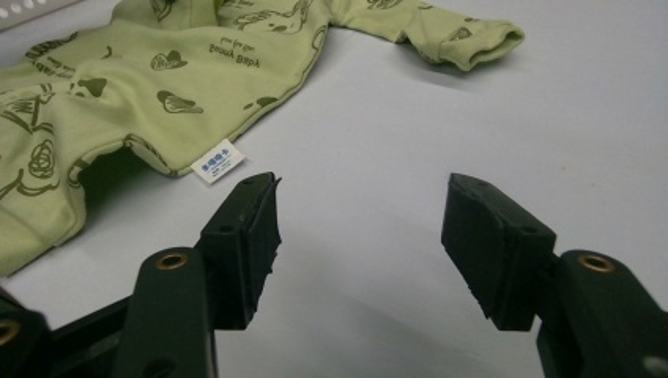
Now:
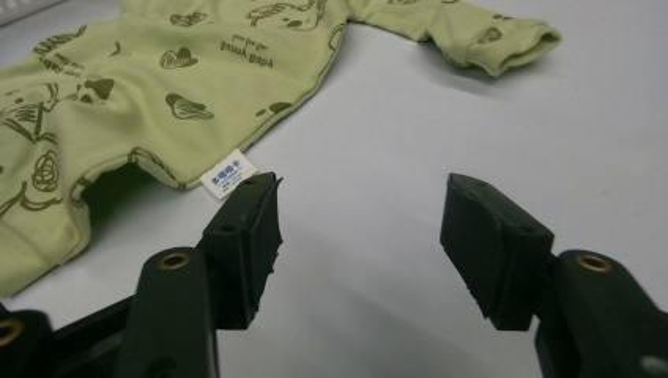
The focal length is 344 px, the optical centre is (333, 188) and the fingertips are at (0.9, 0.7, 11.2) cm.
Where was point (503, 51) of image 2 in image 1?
[472, 47]
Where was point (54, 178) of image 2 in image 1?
[50, 166]
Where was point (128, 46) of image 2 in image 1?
[119, 50]
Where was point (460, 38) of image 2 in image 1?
[433, 36]
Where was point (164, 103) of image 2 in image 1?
[155, 99]
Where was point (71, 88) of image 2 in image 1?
[65, 87]
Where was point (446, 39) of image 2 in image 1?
[420, 38]
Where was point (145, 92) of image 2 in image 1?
[137, 90]
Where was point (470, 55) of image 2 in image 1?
[442, 52]
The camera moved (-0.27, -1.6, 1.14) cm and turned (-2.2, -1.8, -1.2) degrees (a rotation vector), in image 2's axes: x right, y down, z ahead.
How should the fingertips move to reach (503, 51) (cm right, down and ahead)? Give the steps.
Same point in image 1: (472, 47)
Lens distortion: small
Corrected for the turn = (472, 47) rotated by (2.2, 1.8, 1.2) degrees = (490, 32)
Parallax in y = 32 - 51 = -19 px
Pixels from centre = 32 - 188 = -156 px
Depth = (focal length * move down - pixels from centre * move ahead) / parallax = (344 * (-1.6) - (-156) * 1.14) / (-19) = (-550.4 - (-177.84)) / (-19) = -372.56 / (-19) = 19.6 cm
Right of the camera = (x - centre x) * depth / focal length = (503 - 333) * 19.6 / 344 = 9.7 cm
Down from the camera = (y - centre y) * depth / focal length = (51 - 188) * 19.6 / 344 = -7.8 cm
Offset = (right, down, depth) - fingertips = (9.7, -7.8, 19.6) - (0.9, 0.7, 11.2) = (8.8, -8.5, 8.4) cm
Between the fingers? no
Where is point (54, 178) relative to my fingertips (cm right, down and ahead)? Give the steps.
Same point in image 1: (50, 166)
Lens distortion: small
Corrected for the turn = (50, 166) rotated by (2.2, 1.8, 1.2) degrees = (67, 148)
Parallax in y = 148 - 178 = -30 px
Pixels from centre = 148 - 188 = -40 px
Depth = (focal length * move down - pixels from centre * move ahead) / parallax = (344 * (-1.6) - (-40) * 1.14) / (-30) = (-550.4 - (-45.6)) / (-30) = -504.8 / (-30) = 16.8 cm
Right of the camera ~ -13.8 cm
Down from the camera ~ -0.5 cm
Offset = (right, down, depth) - fingertips = (-13.8, -0.5, 16.8) - (0.9, 0.7, 11.2) = (-14.7, -1.2, 5.6) cm
Between the fingers? no
